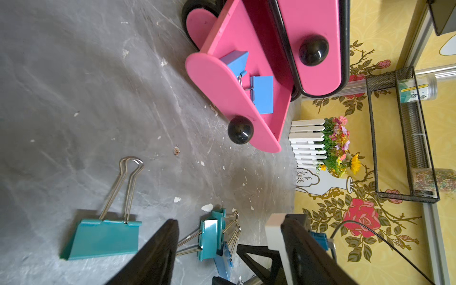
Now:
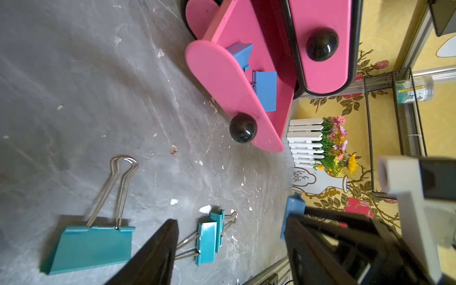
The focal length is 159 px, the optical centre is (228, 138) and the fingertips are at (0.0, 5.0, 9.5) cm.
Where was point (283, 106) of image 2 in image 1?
[280, 108]
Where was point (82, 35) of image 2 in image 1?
[94, 50]
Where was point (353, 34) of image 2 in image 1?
[343, 40]
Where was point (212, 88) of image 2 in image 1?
[210, 94]
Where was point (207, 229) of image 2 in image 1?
[209, 227]
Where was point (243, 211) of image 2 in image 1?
[244, 211]
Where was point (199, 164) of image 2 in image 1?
[201, 164]
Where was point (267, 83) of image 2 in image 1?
[264, 87]
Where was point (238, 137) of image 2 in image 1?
[235, 138]
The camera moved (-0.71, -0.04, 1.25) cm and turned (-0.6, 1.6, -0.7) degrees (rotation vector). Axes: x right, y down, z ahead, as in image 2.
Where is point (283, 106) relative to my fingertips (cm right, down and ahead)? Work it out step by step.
In image 1: (280, 108)
Lens distortion: small
Corrected for the turn = (280, 108) rotated by (0.6, -1.6, 0.7) degrees = (276, 107)
Parallax in x = 276 − 283 = -7 px, too small to triangulate
Depth ≈ 25.6 cm
Right of the camera ≈ 8.8 cm
Down from the camera ≈ -4.8 cm
From the fingertips = (right, down, depth) − fingertips = (8.8, -4.8, 25.6) − (0.0, 5.0, 9.5) = (8.8, -9.8, 16.1) cm
Between the fingers? no
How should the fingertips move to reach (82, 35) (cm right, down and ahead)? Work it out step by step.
In image 1: (94, 50)
Lens distortion: small
Corrected for the turn = (94, 50) rotated by (0.6, -1.6, 0.7) degrees = (87, 44)
Parallax in y = 44 − 35 = 9 px, too small to triangulate
Depth ≈ 12.4 cm
Right of the camera ≈ -11.5 cm
Down from the camera ≈ -7.6 cm
From the fingertips = (right, down, depth) − fingertips = (-11.5, -7.6, 12.4) − (0.0, 5.0, 9.5) = (-11.5, -12.6, 2.9) cm
Between the fingers? no
